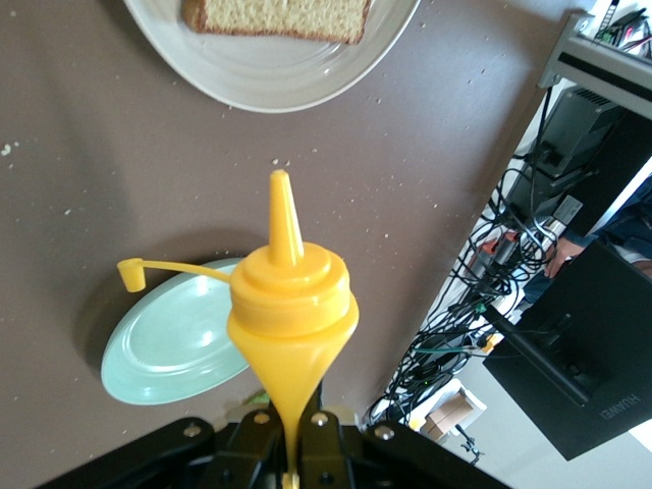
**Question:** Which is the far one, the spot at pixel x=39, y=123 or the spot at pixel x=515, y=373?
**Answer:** The spot at pixel x=515, y=373.

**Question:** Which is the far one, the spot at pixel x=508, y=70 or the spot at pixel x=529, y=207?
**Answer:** The spot at pixel x=529, y=207.

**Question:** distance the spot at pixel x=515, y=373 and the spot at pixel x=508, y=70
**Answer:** ~84.7 cm.

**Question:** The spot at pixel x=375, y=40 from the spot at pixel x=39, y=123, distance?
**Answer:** ~21.3 cm.

